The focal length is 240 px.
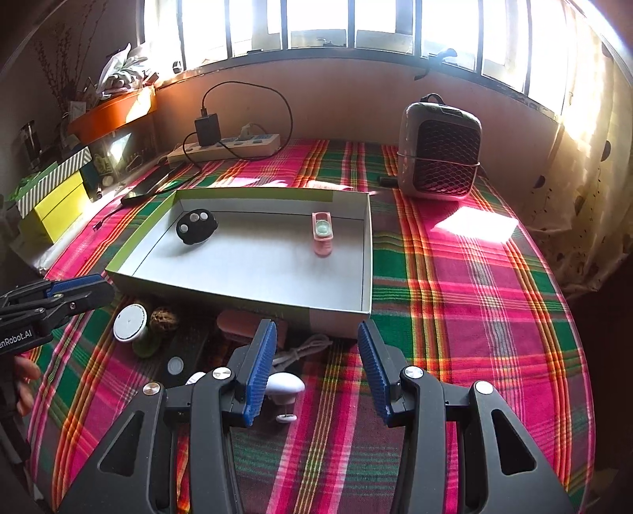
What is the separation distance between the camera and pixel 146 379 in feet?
0.46

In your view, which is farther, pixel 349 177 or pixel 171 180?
pixel 171 180

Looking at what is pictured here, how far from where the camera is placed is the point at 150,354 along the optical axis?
152 millimetres

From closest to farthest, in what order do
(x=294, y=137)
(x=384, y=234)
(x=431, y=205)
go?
(x=384, y=234), (x=431, y=205), (x=294, y=137)

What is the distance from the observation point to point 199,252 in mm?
234

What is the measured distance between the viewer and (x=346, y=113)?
0.45m

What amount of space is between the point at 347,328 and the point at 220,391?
0.10 meters

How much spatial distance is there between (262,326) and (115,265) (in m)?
0.19

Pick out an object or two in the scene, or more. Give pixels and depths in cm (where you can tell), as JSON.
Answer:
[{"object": "white round lid", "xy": [131, 322], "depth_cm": 13.9}, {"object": "round button", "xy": [175, 365], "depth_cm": 13.0}, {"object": "plaid-covered bed", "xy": [475, 301], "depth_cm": 18.4}, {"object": "pink case", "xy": [237, 323], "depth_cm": 15.3}, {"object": "shallow white cardboard box", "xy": [368, 253], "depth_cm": 19.2}, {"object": "white cable", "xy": [305, 346]}]

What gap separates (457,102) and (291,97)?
36.0cm

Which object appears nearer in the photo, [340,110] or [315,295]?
[315,295]

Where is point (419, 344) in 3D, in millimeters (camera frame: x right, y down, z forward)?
(77, 59, 162)

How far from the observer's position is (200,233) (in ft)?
0.78

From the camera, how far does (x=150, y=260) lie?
0.744ft

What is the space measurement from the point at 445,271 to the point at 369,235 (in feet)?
0.28

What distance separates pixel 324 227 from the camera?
220 millimetres

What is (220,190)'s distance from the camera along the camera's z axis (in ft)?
0.86

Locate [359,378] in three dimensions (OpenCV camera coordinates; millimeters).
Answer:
(29, 75, 147)
